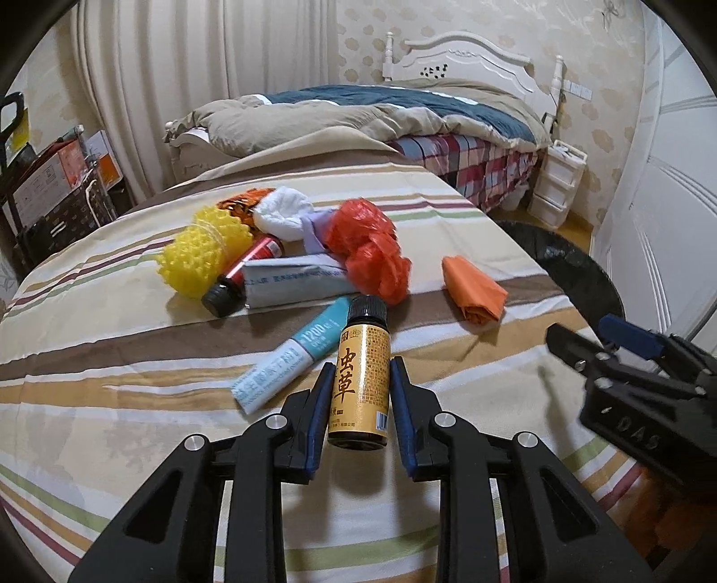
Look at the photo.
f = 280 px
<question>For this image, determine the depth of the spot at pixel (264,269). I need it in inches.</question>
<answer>6.0 in</answer>
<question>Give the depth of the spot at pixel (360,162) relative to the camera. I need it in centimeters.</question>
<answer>34.8 cm</answer>
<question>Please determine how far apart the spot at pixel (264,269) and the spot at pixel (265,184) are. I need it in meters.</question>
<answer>0.210 m</answer>
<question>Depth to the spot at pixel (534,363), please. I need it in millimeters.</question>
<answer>145 mm</answer>
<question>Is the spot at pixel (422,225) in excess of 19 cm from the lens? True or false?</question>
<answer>true</answer>
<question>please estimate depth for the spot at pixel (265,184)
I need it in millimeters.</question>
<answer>306 mm</answer>
